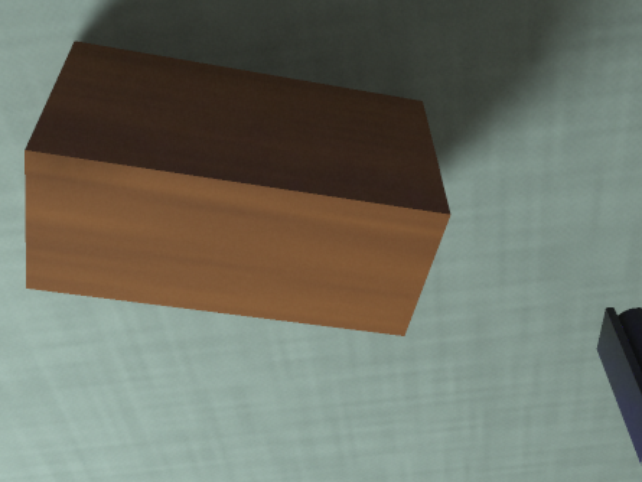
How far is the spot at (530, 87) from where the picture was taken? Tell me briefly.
Depth: 18.2 centimeters.
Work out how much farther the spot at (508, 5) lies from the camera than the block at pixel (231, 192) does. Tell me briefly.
2.3 centimeters farther.
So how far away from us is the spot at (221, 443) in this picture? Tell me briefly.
Depth: 25.8 centimeters.
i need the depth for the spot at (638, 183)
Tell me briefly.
Roughly 20.0 centimeters.
